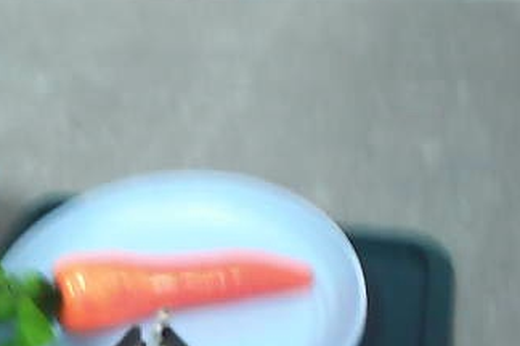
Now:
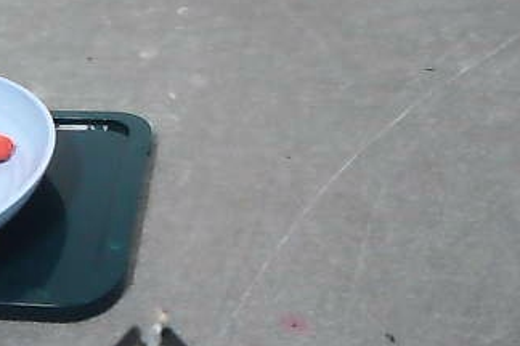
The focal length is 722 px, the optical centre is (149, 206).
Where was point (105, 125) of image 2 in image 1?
[400, 247]
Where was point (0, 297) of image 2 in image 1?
out of view
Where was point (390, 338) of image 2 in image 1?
out of view
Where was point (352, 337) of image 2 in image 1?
out of view
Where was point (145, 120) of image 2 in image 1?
[442, 245]
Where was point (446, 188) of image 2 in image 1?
out of view
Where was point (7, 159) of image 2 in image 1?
[307, 287]
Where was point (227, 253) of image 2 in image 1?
out of view
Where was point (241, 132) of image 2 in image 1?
out of view
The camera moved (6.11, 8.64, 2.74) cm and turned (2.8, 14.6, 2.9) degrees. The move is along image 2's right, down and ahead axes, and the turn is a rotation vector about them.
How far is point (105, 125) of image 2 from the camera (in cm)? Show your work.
In image 1: (400, 247)
Lens distortion: small
With the camera's turn undone = (400, 247) rotated by (-2.8, -14.6, -2.9) degrees = (210, 272)
Parallax in y = 272 - 125 = 147 px
Pixels from centre = 272 - 206 = 66 px
Depth = (focal length * move down - pixels from centre * move ahead) / parallax = (722 * 8.64 - 66 * 2.74) / 147 = (6238.08 - 180.84) / 147 = 6057.24 / 147 = 41.2 cm
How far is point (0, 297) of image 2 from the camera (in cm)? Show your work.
In image 1: out of view, so can't triangulate
Depth: about 29.8 cm
